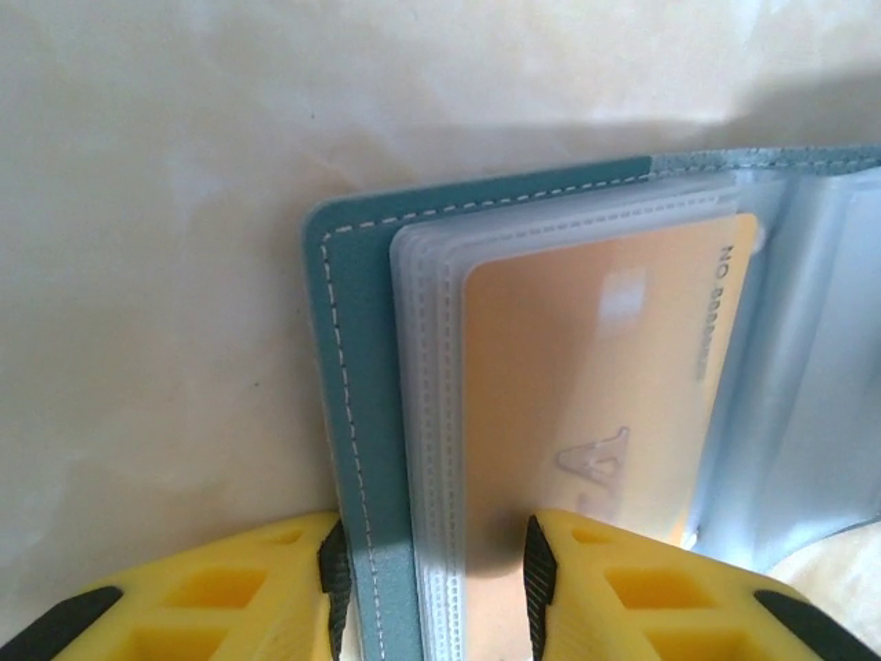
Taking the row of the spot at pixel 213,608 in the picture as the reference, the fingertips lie above it.
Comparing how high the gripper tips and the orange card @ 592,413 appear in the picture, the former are lower.
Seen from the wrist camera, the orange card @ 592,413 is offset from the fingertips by 2.5 centimetres to the right.
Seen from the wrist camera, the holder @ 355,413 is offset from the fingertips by 1.2 centimetres to the left.
